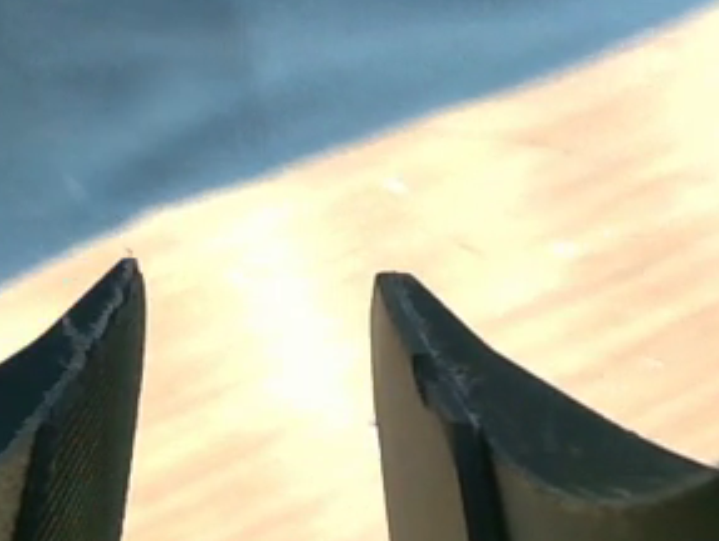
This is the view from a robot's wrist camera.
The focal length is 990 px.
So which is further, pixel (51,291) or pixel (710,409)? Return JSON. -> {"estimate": "pixel (710,409)"}
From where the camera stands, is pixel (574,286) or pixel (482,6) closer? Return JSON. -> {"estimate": "pixel (482,6)"}
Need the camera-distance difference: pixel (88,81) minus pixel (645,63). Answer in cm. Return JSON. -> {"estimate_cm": -5.6}
